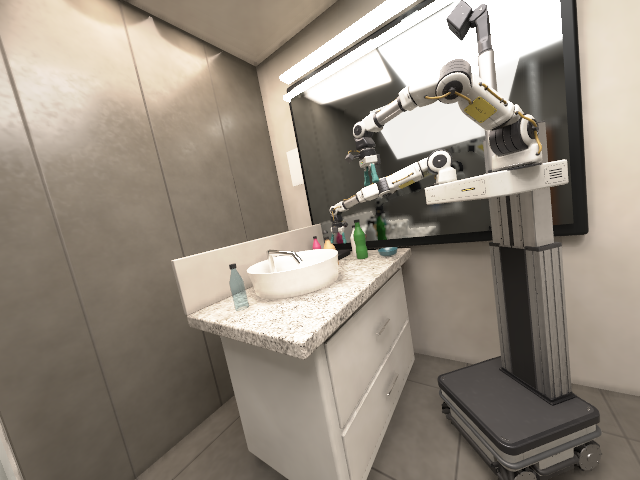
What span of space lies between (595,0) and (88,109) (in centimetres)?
241.0

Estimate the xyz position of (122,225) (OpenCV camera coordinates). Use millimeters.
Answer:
(-1071, -79, 1268)

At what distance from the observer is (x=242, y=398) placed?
1126 millimetres

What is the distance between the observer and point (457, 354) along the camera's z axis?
5.342 feet

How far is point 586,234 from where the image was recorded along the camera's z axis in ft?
3.817

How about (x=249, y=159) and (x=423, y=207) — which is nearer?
(x=423, y=207)

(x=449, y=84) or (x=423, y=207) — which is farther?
(x=423, y=207)

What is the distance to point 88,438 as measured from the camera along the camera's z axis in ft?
3.614

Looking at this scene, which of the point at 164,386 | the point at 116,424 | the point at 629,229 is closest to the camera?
the point at 629,229

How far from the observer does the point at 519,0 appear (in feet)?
3.496

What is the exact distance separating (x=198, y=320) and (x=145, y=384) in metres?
0.697

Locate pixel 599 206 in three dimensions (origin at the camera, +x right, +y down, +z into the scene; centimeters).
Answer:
(134.0, -16.1, 112.1)

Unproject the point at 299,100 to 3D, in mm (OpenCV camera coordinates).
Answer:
(-160, -1089, 1825)

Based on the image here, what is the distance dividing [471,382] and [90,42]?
2.598 meters

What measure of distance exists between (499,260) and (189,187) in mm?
1825

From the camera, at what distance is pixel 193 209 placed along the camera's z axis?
1.580 meters

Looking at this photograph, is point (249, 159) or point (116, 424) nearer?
point (116, 424)

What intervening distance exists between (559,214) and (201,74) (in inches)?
93.09

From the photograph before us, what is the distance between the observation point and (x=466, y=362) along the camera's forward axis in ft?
5.265

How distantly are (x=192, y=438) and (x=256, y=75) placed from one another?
9.181ft

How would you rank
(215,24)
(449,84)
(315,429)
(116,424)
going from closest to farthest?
1. (449,84)
2. (315,429)
3. (116,424)
4. (215,24)

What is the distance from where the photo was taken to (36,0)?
108.2 cm

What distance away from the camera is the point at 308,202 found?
2014 millimetres
